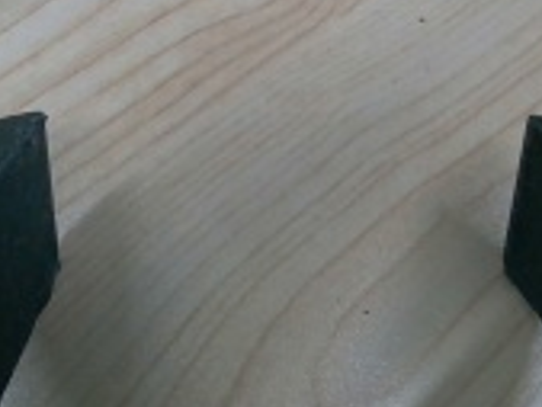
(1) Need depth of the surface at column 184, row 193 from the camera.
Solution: Roughly 111 millimetres.
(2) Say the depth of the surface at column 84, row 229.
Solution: Roughly 108 millimetres.
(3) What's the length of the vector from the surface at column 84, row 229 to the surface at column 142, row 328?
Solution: Roughly 19 millimetres.
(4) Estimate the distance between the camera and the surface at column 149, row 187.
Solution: Roughly 111 millimetres.
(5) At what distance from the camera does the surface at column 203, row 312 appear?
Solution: Roughly 104 millimetres.
